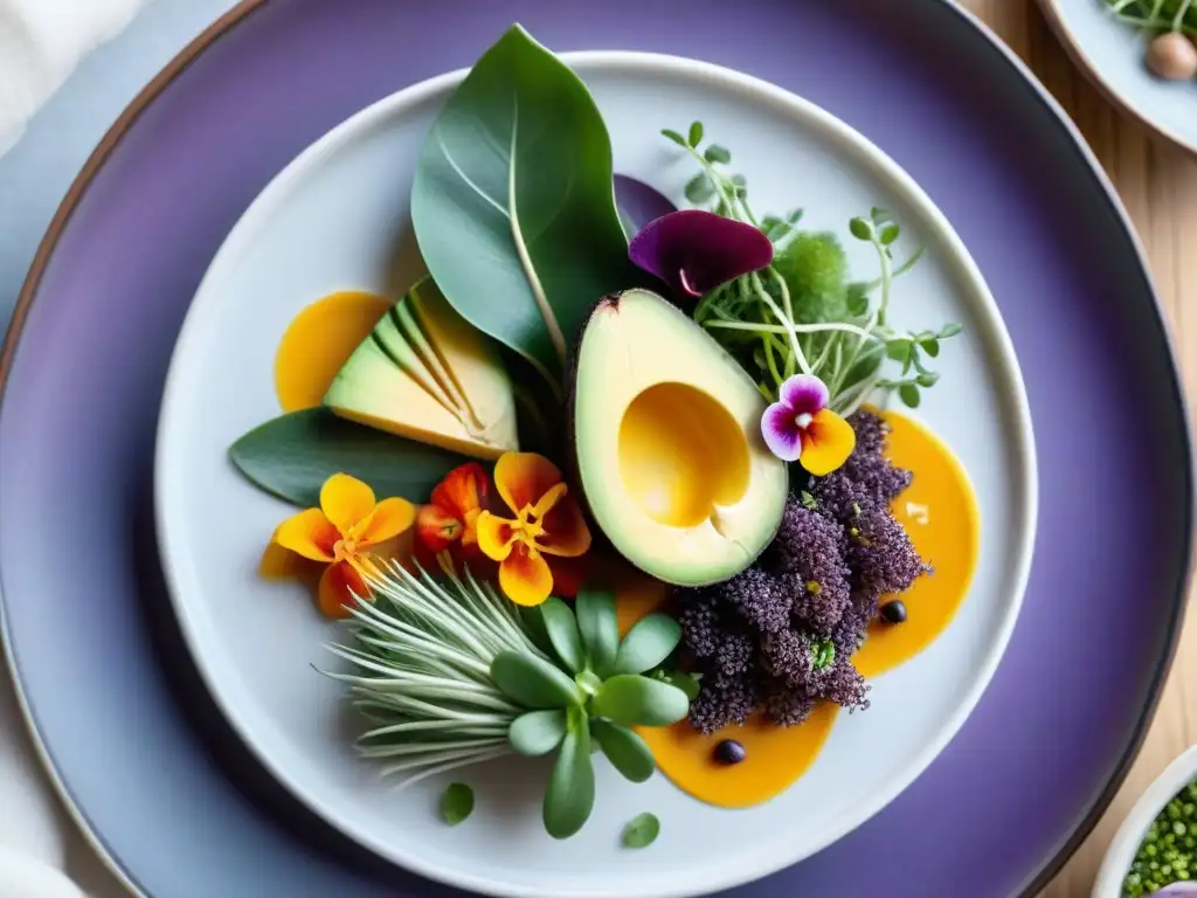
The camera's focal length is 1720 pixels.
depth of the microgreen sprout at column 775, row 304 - 0.506 metres
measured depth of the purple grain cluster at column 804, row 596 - 0.493 metres
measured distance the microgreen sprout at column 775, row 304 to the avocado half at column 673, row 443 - 0.051 metres
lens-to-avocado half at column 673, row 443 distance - 0.510 metres
